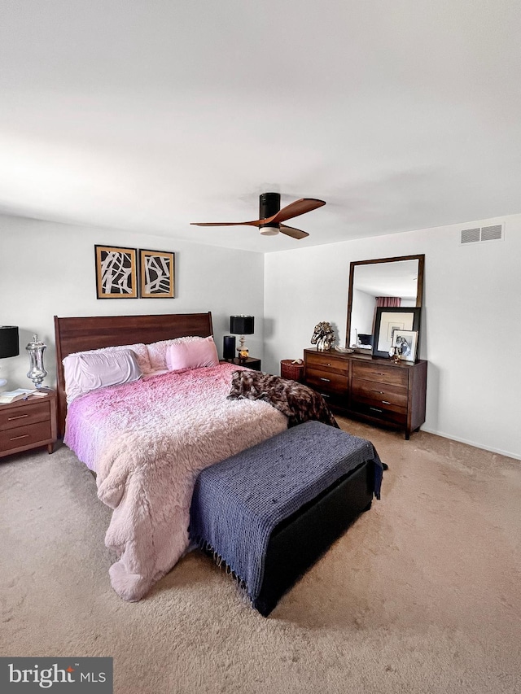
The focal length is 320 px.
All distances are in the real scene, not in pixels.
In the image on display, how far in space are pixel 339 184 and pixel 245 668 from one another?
273 centimetres

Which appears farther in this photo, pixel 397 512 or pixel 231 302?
pixel 231 302

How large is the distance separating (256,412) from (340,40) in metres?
2.16

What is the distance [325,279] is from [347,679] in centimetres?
414

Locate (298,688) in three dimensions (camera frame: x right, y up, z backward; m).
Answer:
(0.15, -1.36, -1.28)

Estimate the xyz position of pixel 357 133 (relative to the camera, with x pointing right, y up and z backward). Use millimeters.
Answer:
(476, 1048, -1577)

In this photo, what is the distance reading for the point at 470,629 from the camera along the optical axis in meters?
1.52

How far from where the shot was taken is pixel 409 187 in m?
2.31

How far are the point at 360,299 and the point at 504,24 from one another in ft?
11.0

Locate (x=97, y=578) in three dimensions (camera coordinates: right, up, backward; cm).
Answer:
(-90, -127, -177)

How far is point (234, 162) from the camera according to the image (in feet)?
6.28

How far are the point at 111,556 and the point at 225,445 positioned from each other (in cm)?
91

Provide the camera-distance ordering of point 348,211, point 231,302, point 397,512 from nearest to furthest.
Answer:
point 397,512
point 348,211
point 231,302

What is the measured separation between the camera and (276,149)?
1749mm

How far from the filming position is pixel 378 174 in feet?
6.81

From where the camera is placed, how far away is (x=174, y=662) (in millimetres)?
1364

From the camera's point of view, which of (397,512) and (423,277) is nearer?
(397,512)

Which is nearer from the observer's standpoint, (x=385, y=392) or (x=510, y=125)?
(x=510, y=125)

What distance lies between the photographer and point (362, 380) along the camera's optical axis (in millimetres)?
3812

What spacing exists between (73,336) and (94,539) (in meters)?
2.23

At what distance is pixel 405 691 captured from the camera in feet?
4.19

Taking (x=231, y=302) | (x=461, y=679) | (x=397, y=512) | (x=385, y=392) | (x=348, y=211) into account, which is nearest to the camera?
(x=461, y=679)

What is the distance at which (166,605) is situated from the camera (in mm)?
1621
